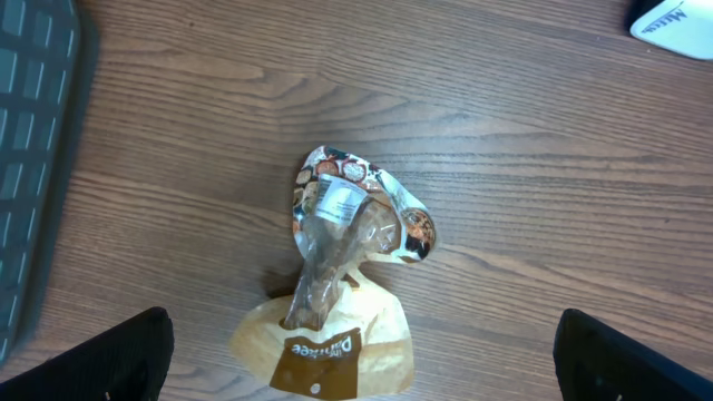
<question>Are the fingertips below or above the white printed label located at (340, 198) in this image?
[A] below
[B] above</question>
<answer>[A] below</answer>
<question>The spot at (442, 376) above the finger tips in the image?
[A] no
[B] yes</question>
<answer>[A] no</answer>
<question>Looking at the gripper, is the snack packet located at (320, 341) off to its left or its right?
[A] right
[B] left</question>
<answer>[B] left</answer>
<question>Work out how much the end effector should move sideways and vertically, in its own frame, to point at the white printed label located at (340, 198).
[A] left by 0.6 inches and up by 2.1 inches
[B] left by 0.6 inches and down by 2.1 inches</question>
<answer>[B] left by 0.6 inches and down by 2.1 inches</answer>
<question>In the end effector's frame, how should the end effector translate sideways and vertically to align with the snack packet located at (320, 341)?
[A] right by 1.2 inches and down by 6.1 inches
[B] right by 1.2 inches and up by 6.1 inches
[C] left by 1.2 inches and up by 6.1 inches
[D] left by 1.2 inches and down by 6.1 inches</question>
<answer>[D] left by 1.2 inches and down by 6.1 inches</answer>
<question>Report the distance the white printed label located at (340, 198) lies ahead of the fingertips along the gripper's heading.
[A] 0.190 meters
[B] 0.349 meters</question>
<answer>[A] 0.190 meters</answer>
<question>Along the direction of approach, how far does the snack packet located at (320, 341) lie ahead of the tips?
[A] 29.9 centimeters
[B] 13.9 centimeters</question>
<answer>[B] 13.9 centimeters</answer>
